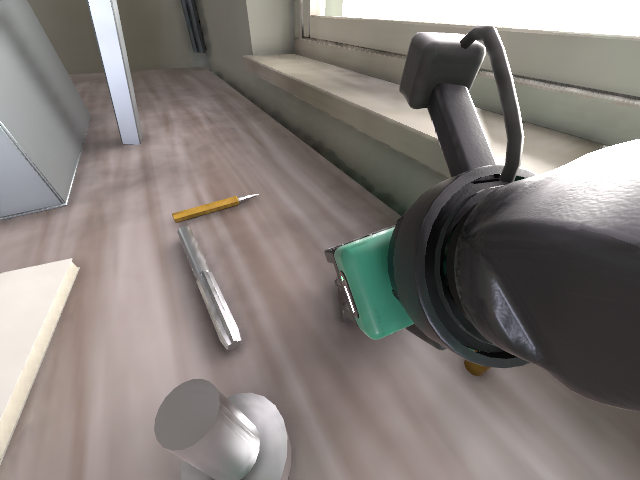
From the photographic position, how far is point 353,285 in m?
0.09

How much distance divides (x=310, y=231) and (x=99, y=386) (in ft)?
0.73

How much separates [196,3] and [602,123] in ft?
4.50

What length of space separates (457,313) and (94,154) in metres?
0.60

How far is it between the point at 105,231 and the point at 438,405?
37.8cm

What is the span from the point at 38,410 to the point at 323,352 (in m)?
0.19

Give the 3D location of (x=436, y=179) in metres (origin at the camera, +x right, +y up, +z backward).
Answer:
(0.141, 0.073, -0.304)

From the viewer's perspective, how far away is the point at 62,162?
1.184 ft

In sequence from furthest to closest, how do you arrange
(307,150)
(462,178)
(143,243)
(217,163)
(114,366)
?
(307,150) > (217,163) > (143,243) > (114,366) > (462,178)

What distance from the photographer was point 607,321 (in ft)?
0.12

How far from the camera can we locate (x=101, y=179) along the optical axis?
382 millimetres

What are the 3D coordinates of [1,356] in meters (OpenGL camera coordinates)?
(-0.226, -0.083, -0.177)

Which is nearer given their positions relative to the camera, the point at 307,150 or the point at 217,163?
the point at 217,163

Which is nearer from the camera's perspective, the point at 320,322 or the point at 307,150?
the point at 320,322

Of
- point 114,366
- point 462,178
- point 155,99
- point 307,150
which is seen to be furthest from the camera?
point 155,99

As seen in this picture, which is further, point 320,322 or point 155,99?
point 155,99

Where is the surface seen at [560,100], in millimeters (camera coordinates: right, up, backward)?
(265, 154, -275)

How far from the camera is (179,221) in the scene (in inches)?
12.11

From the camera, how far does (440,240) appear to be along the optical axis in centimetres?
6.7

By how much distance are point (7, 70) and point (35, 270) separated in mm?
275

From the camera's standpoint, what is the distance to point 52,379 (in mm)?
179

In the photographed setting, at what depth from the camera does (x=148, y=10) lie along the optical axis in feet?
3.16

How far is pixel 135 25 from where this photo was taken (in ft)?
3.18
